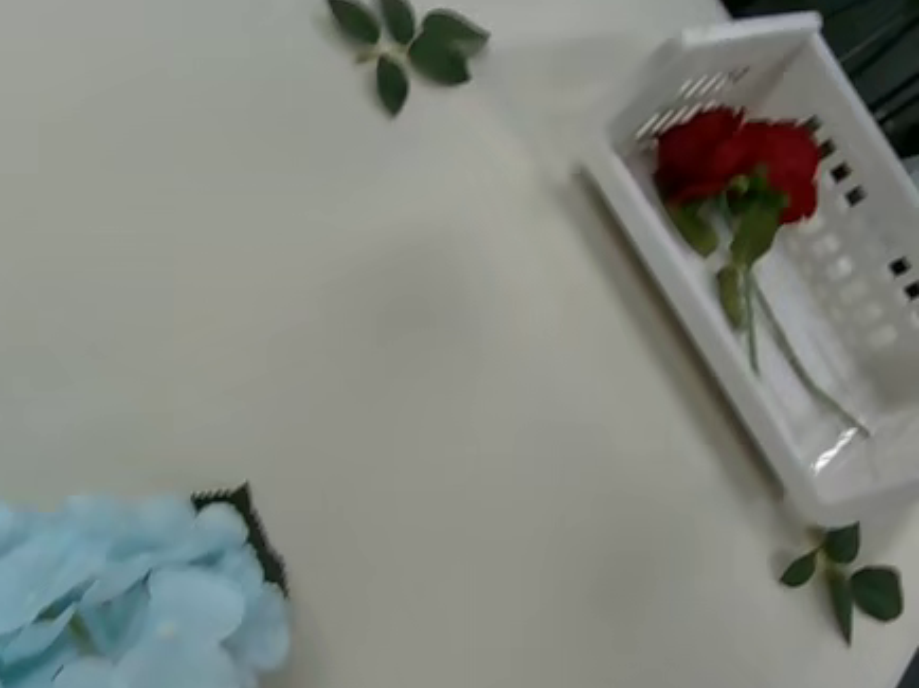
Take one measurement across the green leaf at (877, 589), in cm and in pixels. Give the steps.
Physical size ≈ 4.0 cm
Opposite edges: (877, 568), (877, 619)
Size in the image = 619 - 568 = 51 px
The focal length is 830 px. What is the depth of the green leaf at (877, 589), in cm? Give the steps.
Depth = focal length · physical size / size in the image = 830 · 4.0 / 51 = 65.1 cm
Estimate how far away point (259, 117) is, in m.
0.502
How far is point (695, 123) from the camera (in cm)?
65.1
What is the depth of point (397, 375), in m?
0.488
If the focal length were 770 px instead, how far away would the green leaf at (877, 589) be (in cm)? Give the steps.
Depth = focal length · physical size / size in the image = 770 · 4.0 / 51 = 60.4 cm
